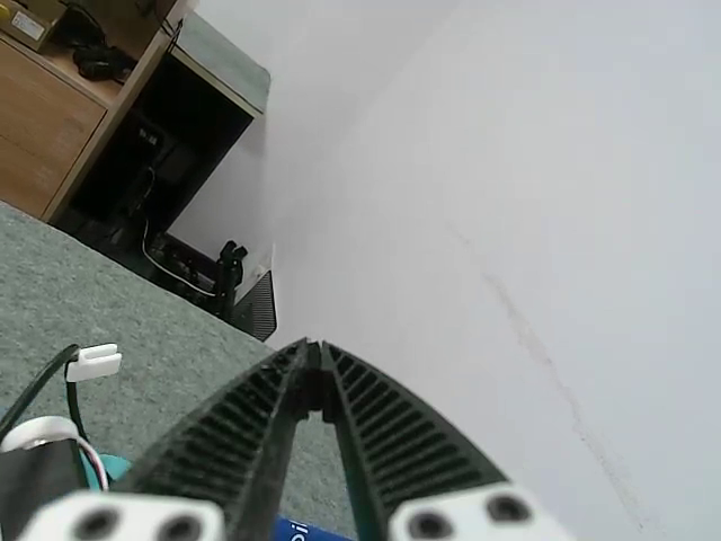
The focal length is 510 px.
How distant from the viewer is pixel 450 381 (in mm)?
835

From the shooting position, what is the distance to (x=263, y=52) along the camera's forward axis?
1.825 m

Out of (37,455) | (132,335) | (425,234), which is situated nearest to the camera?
(37,455)

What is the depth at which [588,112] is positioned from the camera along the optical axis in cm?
84.5

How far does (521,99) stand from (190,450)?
3.433ft

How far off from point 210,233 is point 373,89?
0.802 metres

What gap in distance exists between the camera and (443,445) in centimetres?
9.4

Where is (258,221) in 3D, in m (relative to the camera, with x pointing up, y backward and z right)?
(0.161, -1.921, -0.362)

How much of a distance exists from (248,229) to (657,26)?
145.0cm

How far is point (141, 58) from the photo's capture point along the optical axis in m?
1.258

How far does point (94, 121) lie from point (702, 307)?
47.26 inches

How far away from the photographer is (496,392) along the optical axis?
29.60 inches

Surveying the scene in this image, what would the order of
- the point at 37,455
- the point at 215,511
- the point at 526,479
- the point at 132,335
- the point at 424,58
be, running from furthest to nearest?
the point at 424,58 > the point at 526,479 > the point at 132,335 > the point at 37,455 > the point at 215,511

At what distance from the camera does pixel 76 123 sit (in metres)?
1.156

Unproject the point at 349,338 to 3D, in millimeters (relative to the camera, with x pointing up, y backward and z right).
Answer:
(-166, -1139, -11)

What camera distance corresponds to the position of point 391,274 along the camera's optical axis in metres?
1.115

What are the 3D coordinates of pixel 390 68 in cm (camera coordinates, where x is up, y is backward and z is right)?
(62.2, -162.9, 11.2)

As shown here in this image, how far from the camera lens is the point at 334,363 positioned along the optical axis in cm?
12.5

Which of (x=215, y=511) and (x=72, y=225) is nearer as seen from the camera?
(x=215, y=511)

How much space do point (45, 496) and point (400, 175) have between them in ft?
3.832

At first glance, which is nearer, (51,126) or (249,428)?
(249,428)

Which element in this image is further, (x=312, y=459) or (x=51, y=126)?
(x=51, y=126)

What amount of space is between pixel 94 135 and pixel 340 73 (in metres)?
0.849
